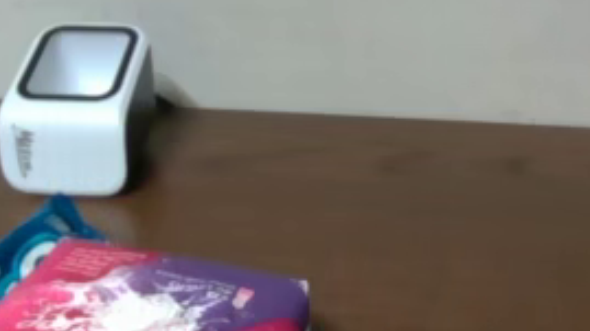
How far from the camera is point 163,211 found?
0.476 metres

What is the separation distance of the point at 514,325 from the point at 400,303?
0.061 metres

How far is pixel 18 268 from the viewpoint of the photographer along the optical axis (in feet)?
1.197

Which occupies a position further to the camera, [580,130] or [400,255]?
[580,130]

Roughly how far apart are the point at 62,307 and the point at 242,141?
295 mm

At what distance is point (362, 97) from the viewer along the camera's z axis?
0.595 metres

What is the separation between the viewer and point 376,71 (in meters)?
0.583

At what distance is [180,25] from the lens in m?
0.590

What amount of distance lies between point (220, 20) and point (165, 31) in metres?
0.047

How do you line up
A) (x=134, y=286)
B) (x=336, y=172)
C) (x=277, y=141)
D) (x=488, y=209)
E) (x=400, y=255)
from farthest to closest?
(x=277, y=141)
(x=336, y=172)
(x=488, y=209)
(x=400, y=255)
(x=134, y=286)

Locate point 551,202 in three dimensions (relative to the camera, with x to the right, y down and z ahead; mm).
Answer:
(174, 26, 476)

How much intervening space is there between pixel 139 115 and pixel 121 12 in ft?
0.405

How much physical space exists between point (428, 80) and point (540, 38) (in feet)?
0.298

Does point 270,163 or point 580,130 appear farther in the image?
point 580,130

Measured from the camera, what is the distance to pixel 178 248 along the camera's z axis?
17.23 inches

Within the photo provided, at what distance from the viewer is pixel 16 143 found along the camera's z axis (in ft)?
1.566

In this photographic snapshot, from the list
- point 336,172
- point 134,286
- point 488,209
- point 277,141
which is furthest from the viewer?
point 277,141

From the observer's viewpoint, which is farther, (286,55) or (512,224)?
(286,55)

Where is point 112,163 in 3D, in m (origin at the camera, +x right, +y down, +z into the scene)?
(-0.120, -0.001, 0.476)

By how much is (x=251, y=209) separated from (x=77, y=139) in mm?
121

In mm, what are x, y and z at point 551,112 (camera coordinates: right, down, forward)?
(209, -42, 576)

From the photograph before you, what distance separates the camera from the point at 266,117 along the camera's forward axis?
0.609 m

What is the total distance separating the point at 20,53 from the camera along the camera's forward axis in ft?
2.047
